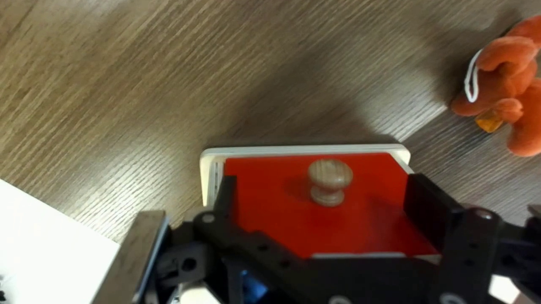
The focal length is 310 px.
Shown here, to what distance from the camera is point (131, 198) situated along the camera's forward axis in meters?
0.23

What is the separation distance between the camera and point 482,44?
193 millimetres

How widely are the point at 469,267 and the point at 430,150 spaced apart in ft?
0.53

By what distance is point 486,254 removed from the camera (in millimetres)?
87

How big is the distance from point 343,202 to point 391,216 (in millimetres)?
25

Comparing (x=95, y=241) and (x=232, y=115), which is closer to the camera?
(x=232, y=115)

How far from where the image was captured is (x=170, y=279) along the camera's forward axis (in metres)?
0.11

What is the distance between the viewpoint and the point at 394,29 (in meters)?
0.18

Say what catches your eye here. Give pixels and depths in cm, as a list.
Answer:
- orange plush toy (503, 84): 17.5 cm
- round wooden knob (329, 180): 15.5 cm

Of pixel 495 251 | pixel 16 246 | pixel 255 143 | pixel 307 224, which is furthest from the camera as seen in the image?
pixel 16 246

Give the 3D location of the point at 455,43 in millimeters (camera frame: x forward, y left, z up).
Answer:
(190, -113, 68)

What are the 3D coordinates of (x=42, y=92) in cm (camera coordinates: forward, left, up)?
(18.3, 13.6, 3.6)

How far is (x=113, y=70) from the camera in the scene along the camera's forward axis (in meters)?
0.18

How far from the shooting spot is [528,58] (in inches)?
6.22

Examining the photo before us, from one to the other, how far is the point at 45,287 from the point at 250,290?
26.1cm

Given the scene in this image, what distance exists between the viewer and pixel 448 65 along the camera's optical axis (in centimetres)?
19.7

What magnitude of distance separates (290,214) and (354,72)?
99 mm

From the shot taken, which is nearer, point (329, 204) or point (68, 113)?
point (329, 204)
